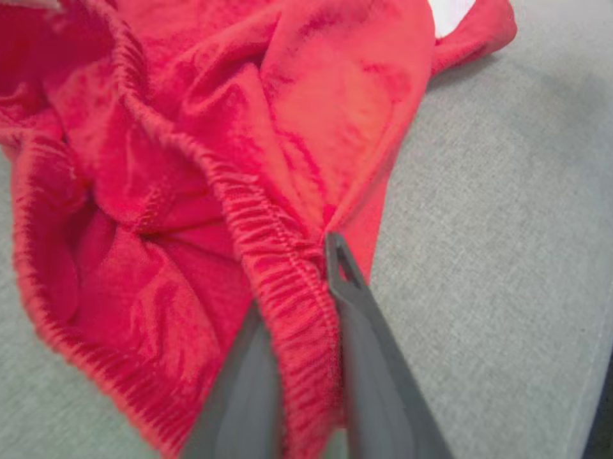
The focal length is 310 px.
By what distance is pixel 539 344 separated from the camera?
4.17 inches

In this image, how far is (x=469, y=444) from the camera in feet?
0.30

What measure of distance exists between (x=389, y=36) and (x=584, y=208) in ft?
0.40

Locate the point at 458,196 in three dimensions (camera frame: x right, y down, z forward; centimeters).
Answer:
(6.8, -1.5, 13.7)

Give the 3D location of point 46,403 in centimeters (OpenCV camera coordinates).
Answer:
(-7.5, 5.1, 9.3)

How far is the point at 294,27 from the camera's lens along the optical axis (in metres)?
0.13

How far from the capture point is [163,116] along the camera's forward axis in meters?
0.12

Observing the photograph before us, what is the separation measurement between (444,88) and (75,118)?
0.18m

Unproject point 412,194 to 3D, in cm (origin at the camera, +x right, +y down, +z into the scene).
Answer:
(4.7, -1.6, 13.6)

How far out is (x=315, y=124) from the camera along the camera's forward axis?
125 millimetres

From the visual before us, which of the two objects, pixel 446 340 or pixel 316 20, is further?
pixel 316 20

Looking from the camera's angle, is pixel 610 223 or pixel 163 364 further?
pixel 610 223

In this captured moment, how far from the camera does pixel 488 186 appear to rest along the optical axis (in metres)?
0.14

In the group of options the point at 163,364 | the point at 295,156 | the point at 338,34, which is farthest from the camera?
the point at 338,34

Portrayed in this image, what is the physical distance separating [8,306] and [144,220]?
2.15 inches

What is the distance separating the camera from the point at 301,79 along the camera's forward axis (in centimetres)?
13.0

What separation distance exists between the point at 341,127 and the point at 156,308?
0.307 ft

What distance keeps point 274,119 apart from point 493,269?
105mm

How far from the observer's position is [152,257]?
0.11m

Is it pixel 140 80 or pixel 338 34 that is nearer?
pixel 140 80

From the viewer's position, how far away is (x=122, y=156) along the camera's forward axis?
10.9 cm

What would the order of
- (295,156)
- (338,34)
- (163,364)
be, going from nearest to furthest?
(163,364), (295,156), (338,34)
